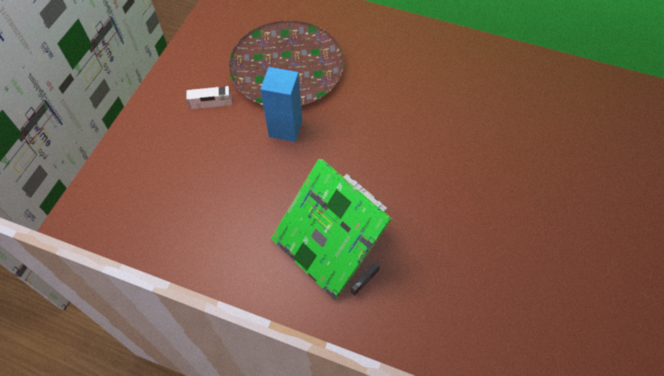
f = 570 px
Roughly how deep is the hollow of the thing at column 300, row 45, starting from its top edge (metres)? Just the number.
0.013
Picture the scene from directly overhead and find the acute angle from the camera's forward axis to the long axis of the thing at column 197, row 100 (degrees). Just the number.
83
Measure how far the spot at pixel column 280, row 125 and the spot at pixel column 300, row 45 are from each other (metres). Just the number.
0.237
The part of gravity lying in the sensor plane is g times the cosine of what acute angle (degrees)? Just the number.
60
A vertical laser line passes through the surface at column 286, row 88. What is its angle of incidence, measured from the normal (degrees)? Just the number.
1
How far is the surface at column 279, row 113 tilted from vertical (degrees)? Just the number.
0
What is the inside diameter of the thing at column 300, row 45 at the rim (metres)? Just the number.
0.222
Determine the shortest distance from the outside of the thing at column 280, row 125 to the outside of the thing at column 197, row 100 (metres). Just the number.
0.090
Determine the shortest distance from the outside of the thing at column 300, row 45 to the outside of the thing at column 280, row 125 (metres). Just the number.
0.009
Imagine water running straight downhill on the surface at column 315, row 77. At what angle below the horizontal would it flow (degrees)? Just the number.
0
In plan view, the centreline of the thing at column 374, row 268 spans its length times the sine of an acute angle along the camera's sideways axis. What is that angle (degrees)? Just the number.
44
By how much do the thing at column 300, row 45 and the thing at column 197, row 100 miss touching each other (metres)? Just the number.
0.014
